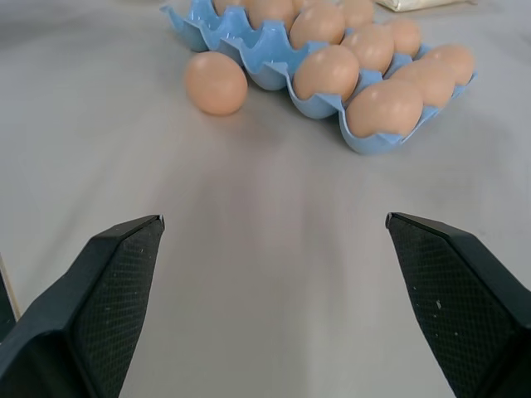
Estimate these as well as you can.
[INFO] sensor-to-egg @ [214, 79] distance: 0.219 metres
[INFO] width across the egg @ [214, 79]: 0.044 metres
